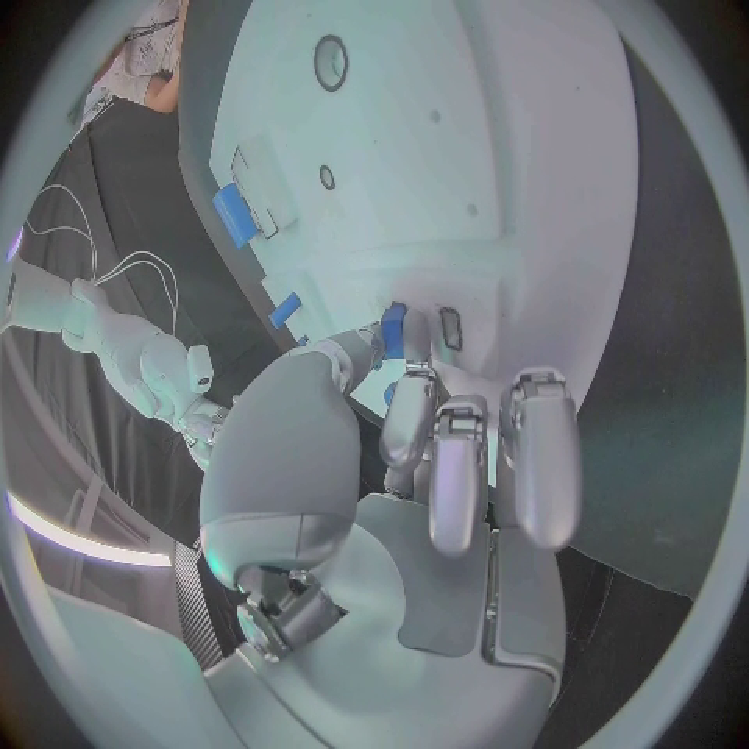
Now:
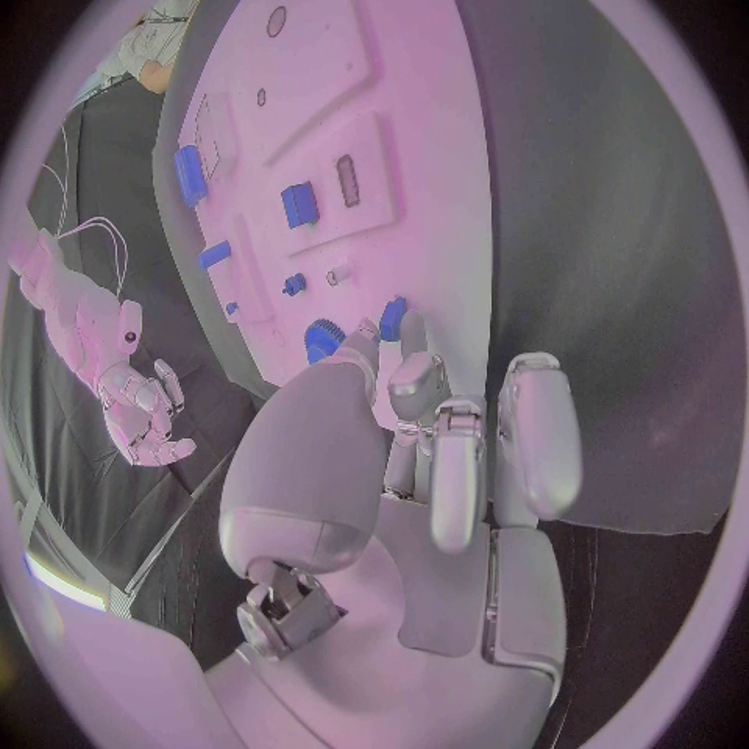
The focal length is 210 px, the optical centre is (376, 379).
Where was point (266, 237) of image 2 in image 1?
[343, 307]
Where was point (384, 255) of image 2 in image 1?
[477, 383]
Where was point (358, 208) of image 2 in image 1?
[459, 353]
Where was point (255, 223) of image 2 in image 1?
[328, 288]
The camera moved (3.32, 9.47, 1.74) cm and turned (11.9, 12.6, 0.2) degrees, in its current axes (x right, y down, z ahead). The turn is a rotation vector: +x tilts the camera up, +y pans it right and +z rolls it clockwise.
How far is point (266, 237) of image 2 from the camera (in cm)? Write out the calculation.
Match in image 1: (343, 307)
Lens distortion: too large to triangulate
Depth: about 17.0 cm
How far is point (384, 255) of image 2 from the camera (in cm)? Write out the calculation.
Match in image 1: (477, 383)
Lens distortion: too large to triangulate
Depth: about 12.6 cm
